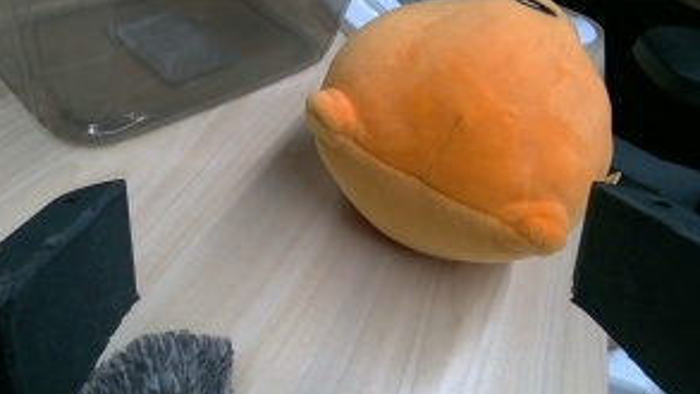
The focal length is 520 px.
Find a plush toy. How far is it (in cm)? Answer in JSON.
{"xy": [457, 108], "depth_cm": 18.9}
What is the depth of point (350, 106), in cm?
20.4
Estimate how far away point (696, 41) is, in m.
0.39
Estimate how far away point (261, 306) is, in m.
0.21
